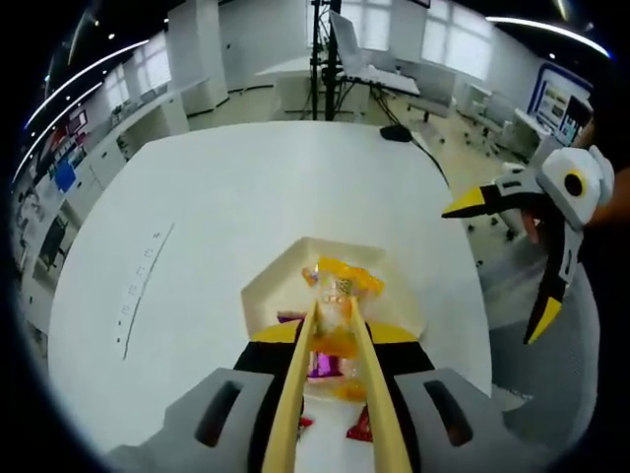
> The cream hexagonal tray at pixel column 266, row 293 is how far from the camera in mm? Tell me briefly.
Somewhere near 254 millimetres.
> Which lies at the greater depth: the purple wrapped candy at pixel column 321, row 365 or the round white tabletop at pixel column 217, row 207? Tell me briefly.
The round white tabletop is more distant.
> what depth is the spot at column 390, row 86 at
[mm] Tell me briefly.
Around 509 millimetres.
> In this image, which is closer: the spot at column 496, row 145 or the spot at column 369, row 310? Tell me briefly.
I'd say the spot at column 369, row 310.
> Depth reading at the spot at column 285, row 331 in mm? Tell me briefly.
The camera is 91 millimetres from the spot at column 285, row 331.
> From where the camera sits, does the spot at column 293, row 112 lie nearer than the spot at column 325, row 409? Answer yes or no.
no
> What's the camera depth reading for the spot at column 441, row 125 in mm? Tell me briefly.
Depth: 2472 millimetres.
